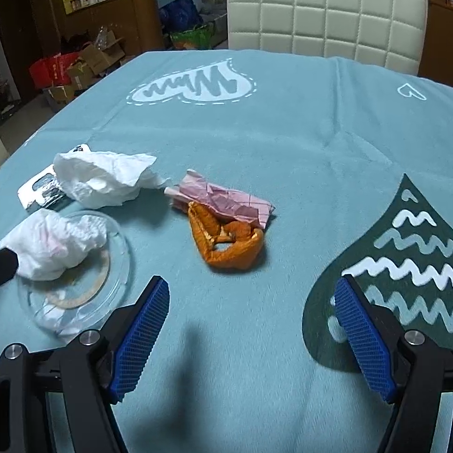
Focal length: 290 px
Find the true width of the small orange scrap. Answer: 3 cm
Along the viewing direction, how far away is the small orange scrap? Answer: 16 cm
